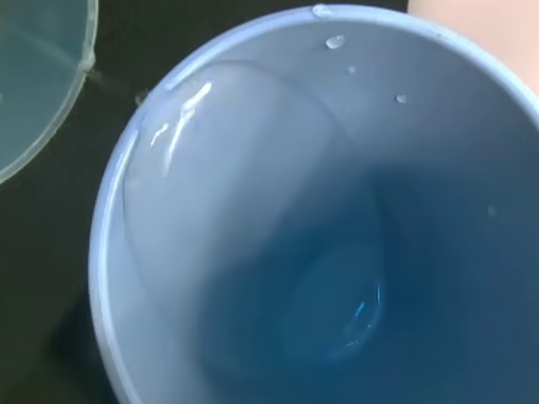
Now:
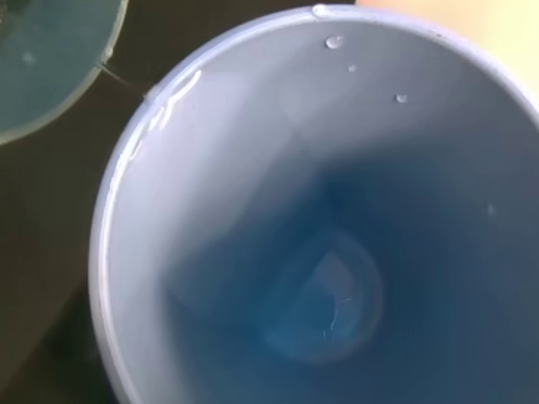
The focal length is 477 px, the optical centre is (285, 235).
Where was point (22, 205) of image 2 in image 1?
[60, 248]
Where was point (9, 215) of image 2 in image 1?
[48, 260]
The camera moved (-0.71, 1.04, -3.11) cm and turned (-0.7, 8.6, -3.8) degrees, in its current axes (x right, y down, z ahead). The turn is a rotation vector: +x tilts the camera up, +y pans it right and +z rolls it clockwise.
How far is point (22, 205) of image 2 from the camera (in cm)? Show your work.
Same point in image 1: (60, 248)
Lens distortion: small
Without the rotation = (60, 248) rotated by (0.7, -8.6, 3.8) degrees = (-35, 224)
Parallax in x = -35 - 22 = -57 px
Pixels from centre = -35 - 285 = -320 px
Depth = (focal length * move right - pixels from centre * move ahead) / parallax = (477 * (-0.71) - (-320) * (-3.11)) / (-57) = (-338.67 - 995.2) / (-57) = -1333.87 / (-57) = 23.4 cm
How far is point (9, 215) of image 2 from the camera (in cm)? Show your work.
Same point in image 1: (48, 260)
Lens distortion: small
Without the rotation = (48, 260) rotated by (0.7, -8.6, 3.8) degrees = (-50, 236)
Parallax in x = -50 - 9 = -59 px
Pixels from centre = -50 - 285 = -335 px
Depth = (focal length * move right - pixels from centre * move ahead) / parallax = (477 * (-0.71) - (-335) * (-3.11)) / (-59) = (-338.67 - 1041.85) / (-59) = -1380.52 / (-59) = 23.4 cm
